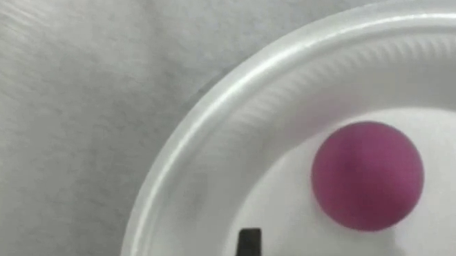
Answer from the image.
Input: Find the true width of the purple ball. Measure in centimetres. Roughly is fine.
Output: About 4 cm.
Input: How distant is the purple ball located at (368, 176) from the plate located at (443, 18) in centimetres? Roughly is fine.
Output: About 6 cm.
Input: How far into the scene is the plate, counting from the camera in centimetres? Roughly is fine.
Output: About 17 cm.
